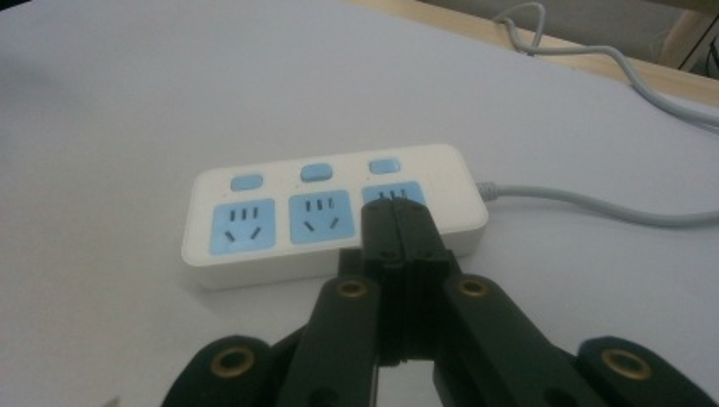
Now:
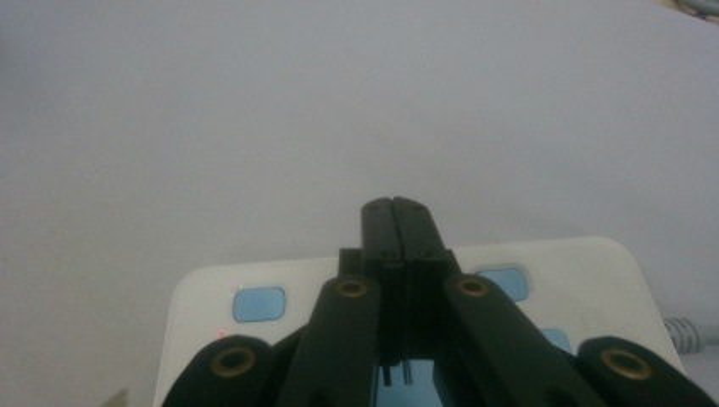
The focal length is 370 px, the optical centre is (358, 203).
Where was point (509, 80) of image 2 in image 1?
[405, 87]
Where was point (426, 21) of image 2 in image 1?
[353, 57]
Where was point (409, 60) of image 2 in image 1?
[341, 78]
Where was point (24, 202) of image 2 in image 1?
[81, 164]
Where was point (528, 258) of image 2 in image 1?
[400, 154]
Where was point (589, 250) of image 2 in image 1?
[434, 149]
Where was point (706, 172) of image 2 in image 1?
[520, 128]
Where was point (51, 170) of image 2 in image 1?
[99, 146]
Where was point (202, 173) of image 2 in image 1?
[205, 143]
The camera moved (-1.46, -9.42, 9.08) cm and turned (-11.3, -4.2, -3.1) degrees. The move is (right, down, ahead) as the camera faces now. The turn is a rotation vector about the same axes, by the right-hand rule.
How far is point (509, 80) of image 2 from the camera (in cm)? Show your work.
In image 1: (405, 87)
Lens distortion: small
With the camera's turn undone = (405, 87) rotated by (11.3, 4.2, 3.1) degrees = (447, 2)
Disparity in y = 2 - 80 = -78 px
Pixels from centre = 2 - 203 = -201 px
Depth = (focal length * move down - pixels from centre * move ahead) / disparity = (370 * (-9.42) - (-201) * 9.08) / (-78) = (-3485.4 - (-1825.08)) / (-78) = -1660.32 / (-78) = 21.3 cm
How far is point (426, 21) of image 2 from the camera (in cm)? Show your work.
In image 1: (353, 57)
Lens distortion: small
With the camera's turn undone = (353, 57) rotated by (11.3, 4.2, 3.1) degrees = (392, -36)
Disparity in y = -36 - 21 = -57 px
Pixels from centre = -36 - 203 = -239 px
Depth = (focal length * move down - pixels from centre * move ahead) / disparity = (370 * (-9.42) - (-239) * 9.08) / (-57) = (-3485.4 - (-2170.12)) / (-57) = -1315.28 / (-57) = 23.1 cm
